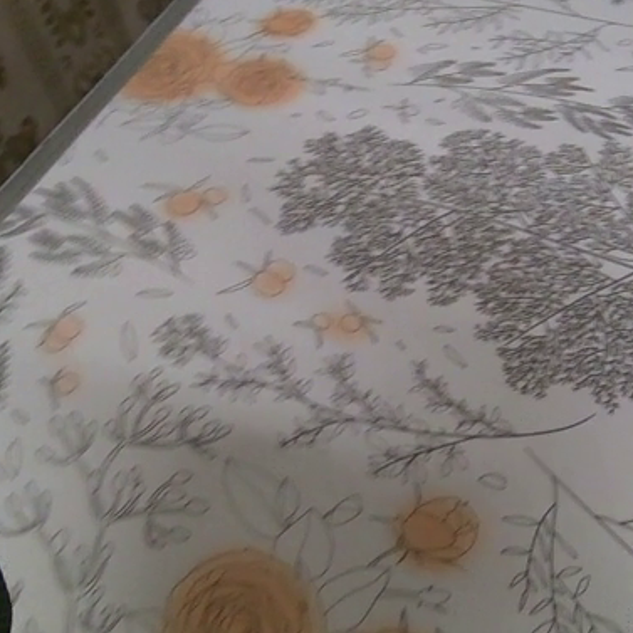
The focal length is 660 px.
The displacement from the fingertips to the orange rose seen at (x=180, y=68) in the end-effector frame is 6 centimeters left, 6 centimeters up and 23 centimeters forward.
